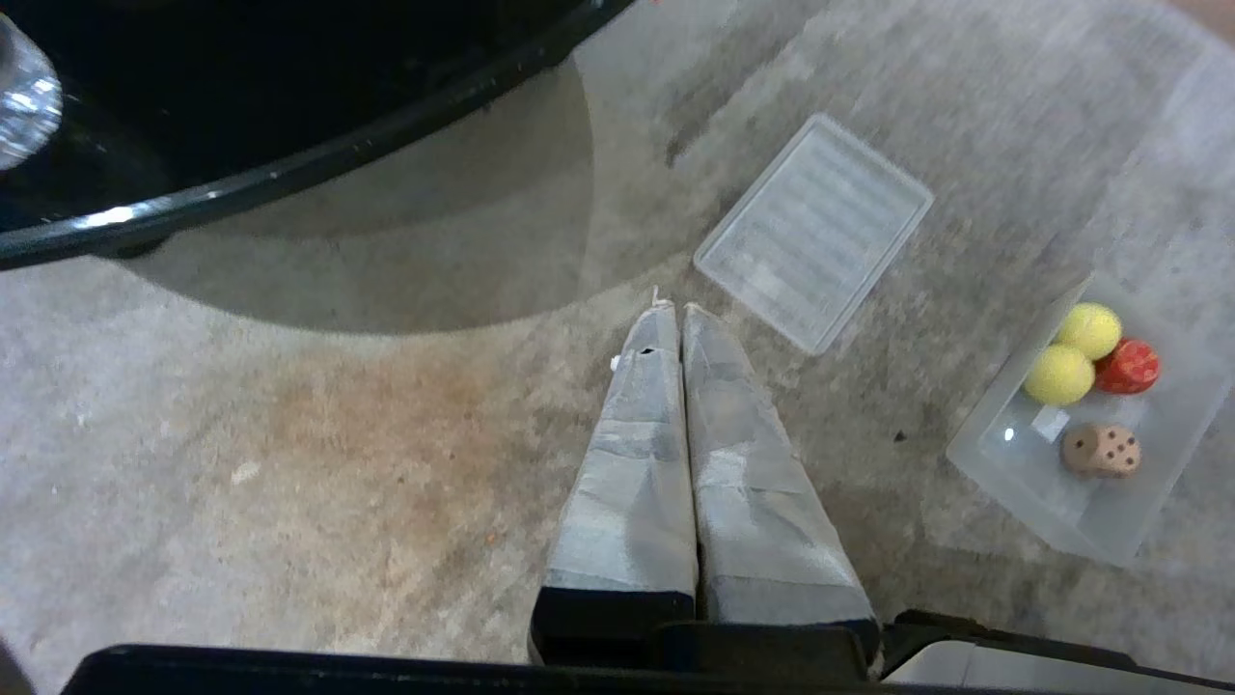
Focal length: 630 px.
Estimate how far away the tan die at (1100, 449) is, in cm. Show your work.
Actual size ≈ 5.7 cm
Endpoints: (1099, 477), (1101, 424)
Apparent size = sqrt((1101 - 1099)^2 + (477 - 424)^2) = 53 px
Depth = focal length * actual size / apparent size = 630 * 5.7 / 53 = 67.8 cm
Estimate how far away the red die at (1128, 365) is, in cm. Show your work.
Actual size ≈ 6.4 cm
Endpoints: (1128, 338), (1128, 395)
Apparent size = 395 - 338 = 57 px
Depth = focal length * actual size / apparent size = 630 * 6.4 / 57 = 70.7 cm
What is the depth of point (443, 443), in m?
0.649
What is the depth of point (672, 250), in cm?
72.6
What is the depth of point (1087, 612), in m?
0.655
